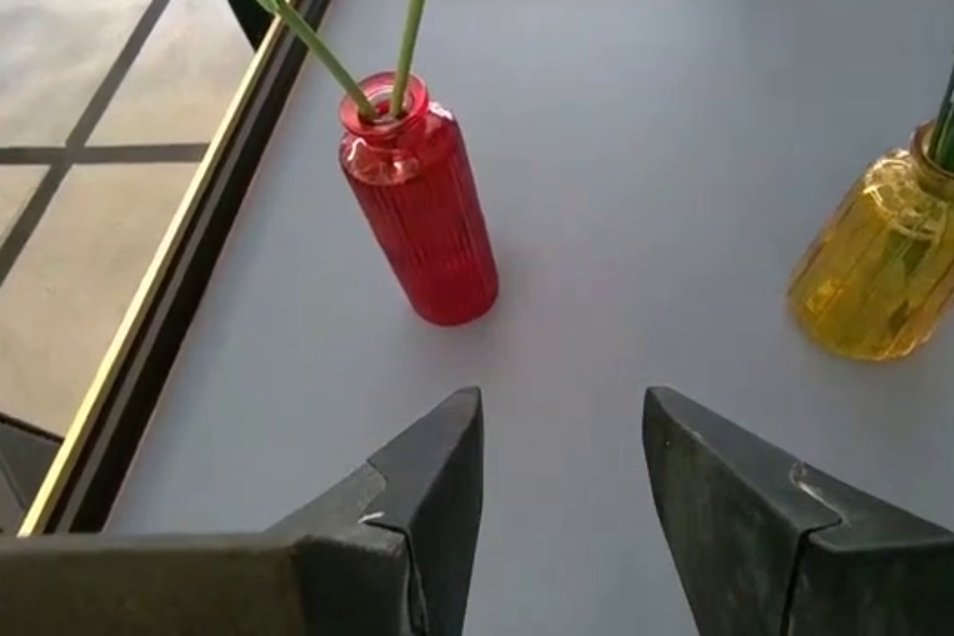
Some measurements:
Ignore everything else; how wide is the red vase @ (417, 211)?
About 0.049m.
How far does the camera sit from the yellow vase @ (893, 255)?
It's about 0.237m away.
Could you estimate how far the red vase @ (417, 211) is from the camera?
It's 0.245m away.
